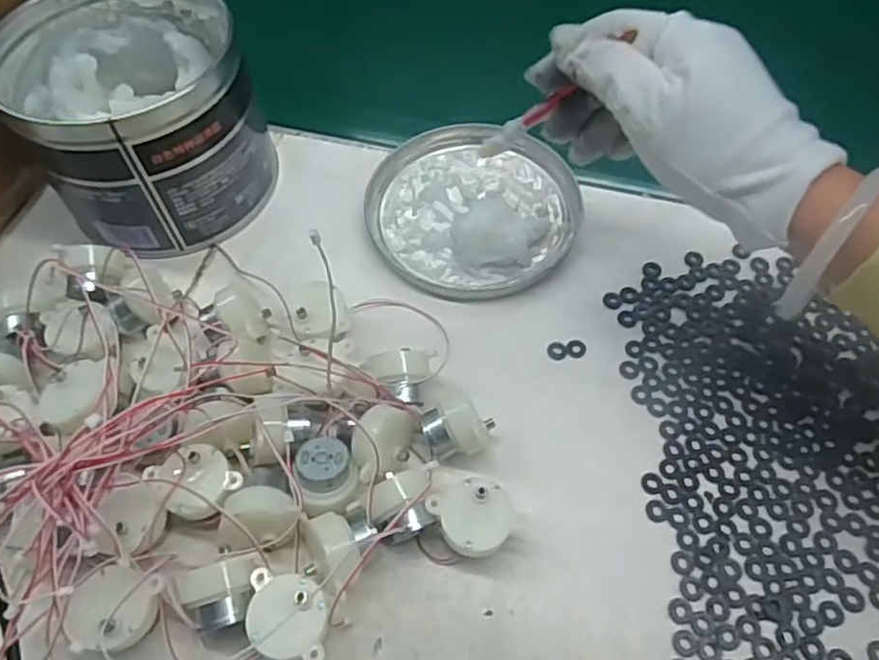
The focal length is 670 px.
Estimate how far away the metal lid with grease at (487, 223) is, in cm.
41.6
